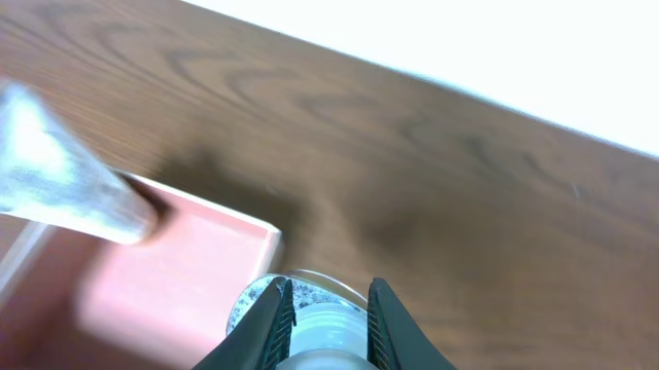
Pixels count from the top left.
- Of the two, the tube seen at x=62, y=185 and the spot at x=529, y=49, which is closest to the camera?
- The tube seen at x=62, y=185 is the nearer one.
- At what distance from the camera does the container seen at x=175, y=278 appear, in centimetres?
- The depth is 35 centimetres.
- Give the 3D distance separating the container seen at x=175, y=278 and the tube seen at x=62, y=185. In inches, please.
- Roughly 6 inches.
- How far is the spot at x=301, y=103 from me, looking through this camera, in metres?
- I'd say 0.44 metres.
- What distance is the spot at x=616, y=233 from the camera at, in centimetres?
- 41 centimetres from the camera.
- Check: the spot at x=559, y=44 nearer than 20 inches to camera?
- Yes
